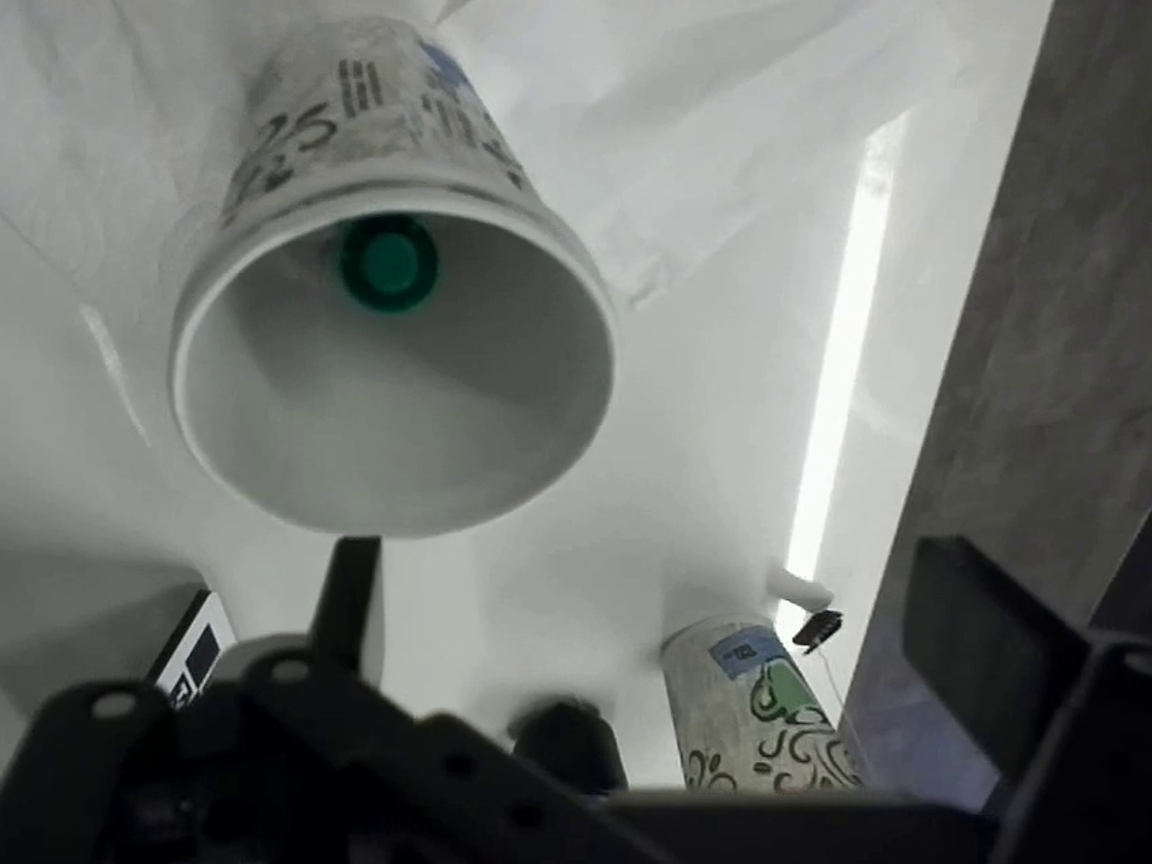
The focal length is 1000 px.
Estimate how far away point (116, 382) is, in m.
0.333
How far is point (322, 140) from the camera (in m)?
0.190
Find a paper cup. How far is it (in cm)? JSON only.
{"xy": [393, 345], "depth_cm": 25.7}
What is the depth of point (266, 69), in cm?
26.3
